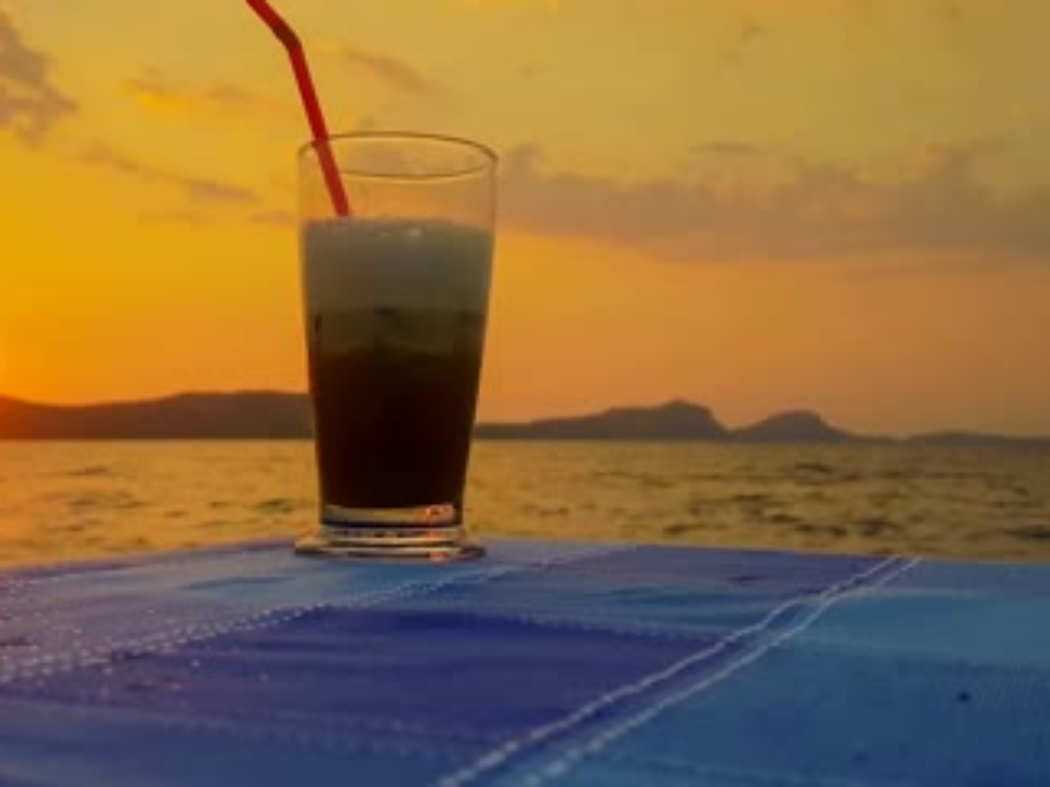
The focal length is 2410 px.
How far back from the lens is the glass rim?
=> around 85.8 cm
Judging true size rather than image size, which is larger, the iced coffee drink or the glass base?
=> the iced coffee drink
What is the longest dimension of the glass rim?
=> around 7.2 cm
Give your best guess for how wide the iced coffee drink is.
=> around 6.1 cm
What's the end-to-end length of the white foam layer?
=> around 6.6 cm
